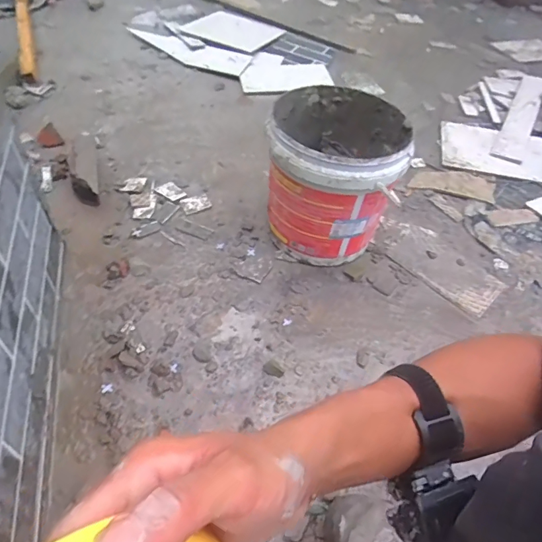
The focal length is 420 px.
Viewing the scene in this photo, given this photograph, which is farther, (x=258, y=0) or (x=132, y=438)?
(x=258, y=0)

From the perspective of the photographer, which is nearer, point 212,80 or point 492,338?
point 492,338

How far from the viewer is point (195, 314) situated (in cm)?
77.3

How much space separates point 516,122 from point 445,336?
0.749m

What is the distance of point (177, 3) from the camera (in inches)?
58.90

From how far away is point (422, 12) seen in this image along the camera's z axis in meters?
1.381

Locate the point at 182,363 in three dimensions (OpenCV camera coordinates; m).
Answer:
(-0.146, 0.154, 0.708)

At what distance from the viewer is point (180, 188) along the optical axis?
3.210ft

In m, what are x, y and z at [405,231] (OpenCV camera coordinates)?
(0.302, -0.090, 0.934)

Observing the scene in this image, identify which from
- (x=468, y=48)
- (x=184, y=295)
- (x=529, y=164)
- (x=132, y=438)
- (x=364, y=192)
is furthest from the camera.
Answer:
(x=468, y=48)

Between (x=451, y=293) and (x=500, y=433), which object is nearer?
(x=500, y=433)

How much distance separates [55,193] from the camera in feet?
3.067

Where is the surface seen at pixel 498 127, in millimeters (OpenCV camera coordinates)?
(633, -400, 1141)

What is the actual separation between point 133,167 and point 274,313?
51.8 cm

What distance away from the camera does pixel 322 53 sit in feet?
4.301

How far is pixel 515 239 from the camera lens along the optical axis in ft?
3.018

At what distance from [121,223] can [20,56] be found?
2.341ft

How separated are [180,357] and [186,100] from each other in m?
0.766

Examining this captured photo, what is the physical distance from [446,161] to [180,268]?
0.729 meters

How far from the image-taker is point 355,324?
780 mm

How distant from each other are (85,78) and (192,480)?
132.5 cm

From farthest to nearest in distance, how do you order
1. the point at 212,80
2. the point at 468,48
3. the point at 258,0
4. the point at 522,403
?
the point at 258,0 → the point at 468,48 → the point at 212,80 → the point at 522,403

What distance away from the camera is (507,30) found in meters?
1.368
